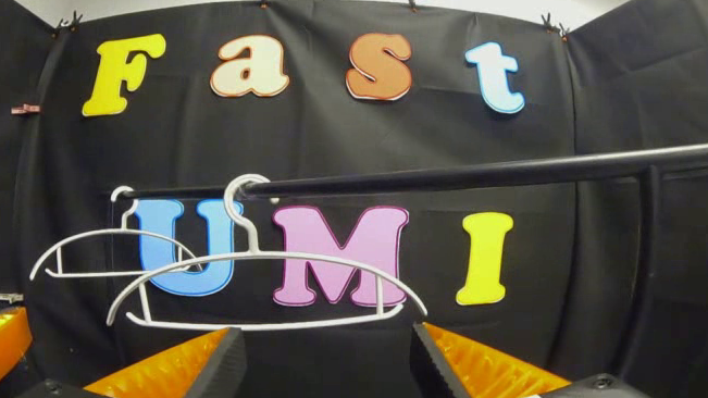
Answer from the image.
Operator: How far is pixel column 188, row 152 from where the picture was taken, in cm? A rough figure will do. Digits only.
Robot: 86
Operator: From this vantage point, how far off is pixel column 282, row 185, in cm? A rough figure will do. Digits only.
Robot: 32
Operator: Find out if pixel column 438, row 134 is farther than 180 cm from the camera
Robot: no
Operator: What's the distance to pixel column 547, row 289 from the camera position, in cm? A rough figure will do. Digits only.
Robot: 90
Operator: Pixel column 513, row 172 vs pixel column 430, row 281, which is nearer the lens?
Robot: pixel column 513, row 172
